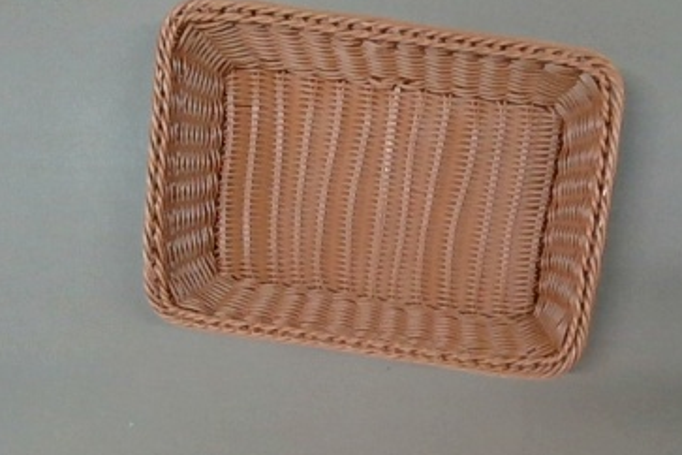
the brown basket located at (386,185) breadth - 24.3 centimeters.
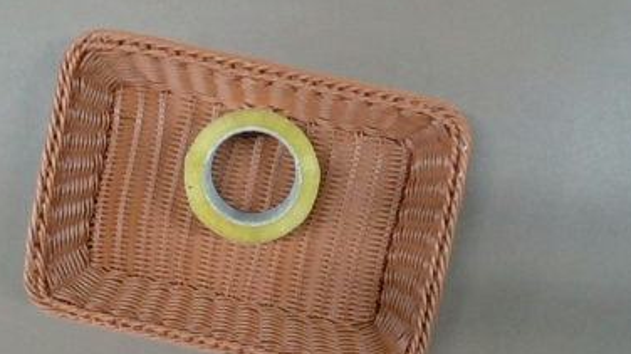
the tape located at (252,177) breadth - 11.3 centimeters.
